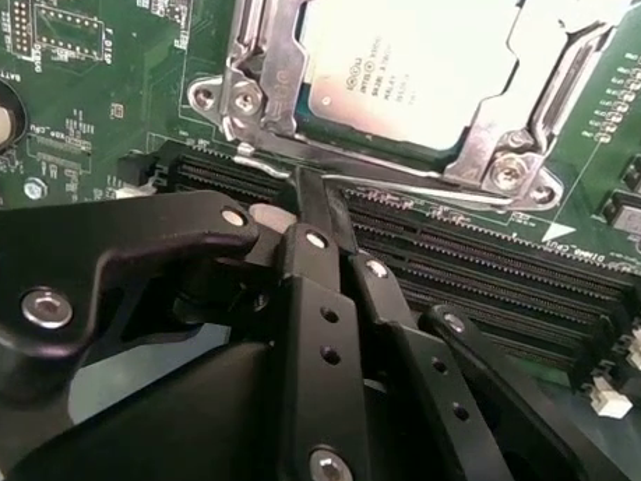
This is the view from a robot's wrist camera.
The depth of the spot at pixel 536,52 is 12.8 cm.
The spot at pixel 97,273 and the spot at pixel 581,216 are 12.9 cm apart.
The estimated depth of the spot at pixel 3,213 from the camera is 7.6 cm.
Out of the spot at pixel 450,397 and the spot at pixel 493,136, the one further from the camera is the spot at pixel 493,136.
